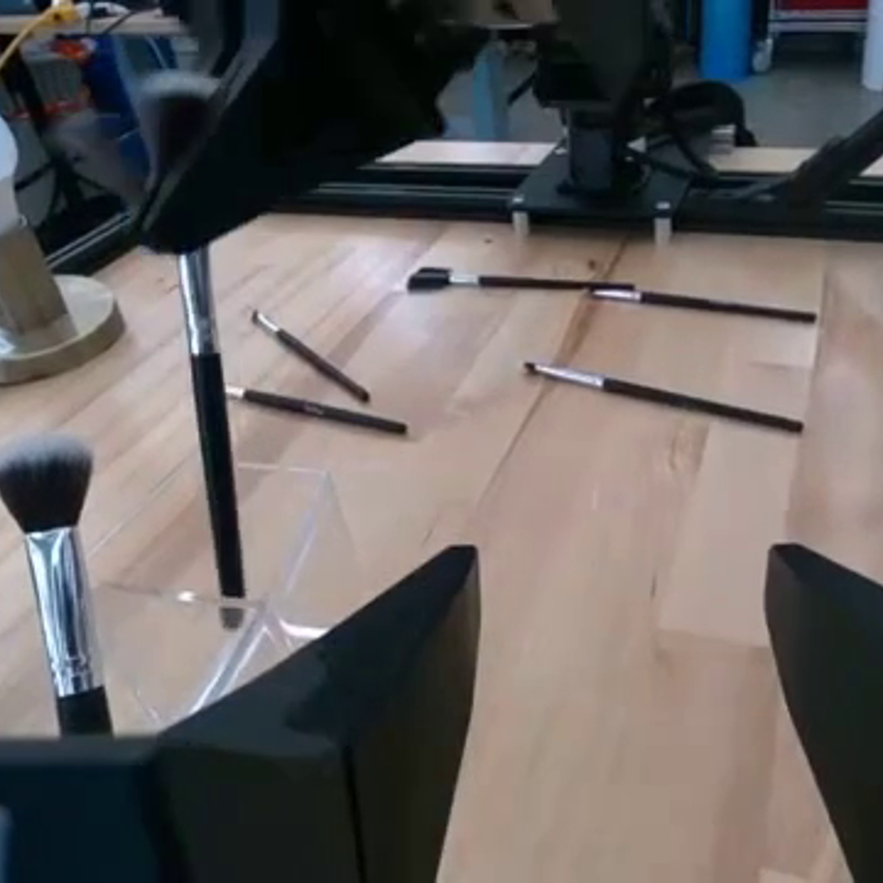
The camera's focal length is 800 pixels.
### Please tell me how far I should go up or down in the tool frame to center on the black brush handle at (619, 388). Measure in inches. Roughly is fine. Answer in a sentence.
The TCP, moving up or down in gripper coordinates to center on the black brush handle at (619, 388), needs to go 2 in down.

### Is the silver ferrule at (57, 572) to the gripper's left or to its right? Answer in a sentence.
The lateral correction needed for the silver ferrule at (57, 572) is to the left.

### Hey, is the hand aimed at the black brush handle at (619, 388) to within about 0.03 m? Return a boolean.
false

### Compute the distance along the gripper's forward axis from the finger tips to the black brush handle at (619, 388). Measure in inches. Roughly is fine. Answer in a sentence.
The forward distance from the fingertips along the gripper's axis to the black brush handle at (619, 388) is 12 in.

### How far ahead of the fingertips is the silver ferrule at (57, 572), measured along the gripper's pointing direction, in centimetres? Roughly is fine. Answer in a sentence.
Ignoring sideways offset, the silver ferrule at (57, 572) is ahead of the fingertips along the tool axis by 9 cm.

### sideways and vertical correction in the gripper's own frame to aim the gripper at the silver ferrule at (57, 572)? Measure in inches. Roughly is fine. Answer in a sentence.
To center the silver ferrule at (57, 572) on the tool axis, the gripper moves 6 in left and 2 in down.

